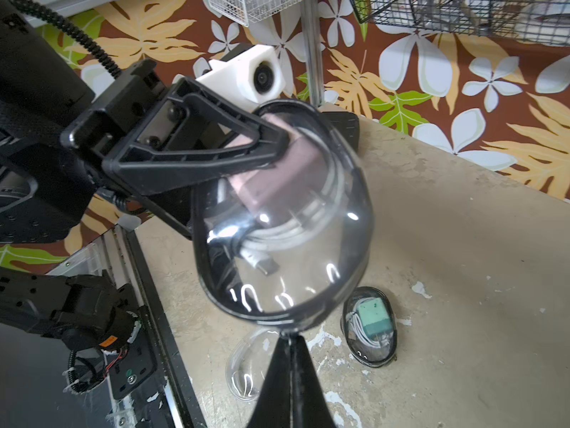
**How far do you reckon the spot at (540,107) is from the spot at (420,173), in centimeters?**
Approximately 21.3 cm

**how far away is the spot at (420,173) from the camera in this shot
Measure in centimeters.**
Approximately 55.4 cm

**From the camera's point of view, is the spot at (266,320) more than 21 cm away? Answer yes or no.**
No

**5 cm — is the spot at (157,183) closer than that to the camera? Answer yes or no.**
No

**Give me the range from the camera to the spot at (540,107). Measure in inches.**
Approximately 16.4 in

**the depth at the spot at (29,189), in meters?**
Approximately 0.174 m

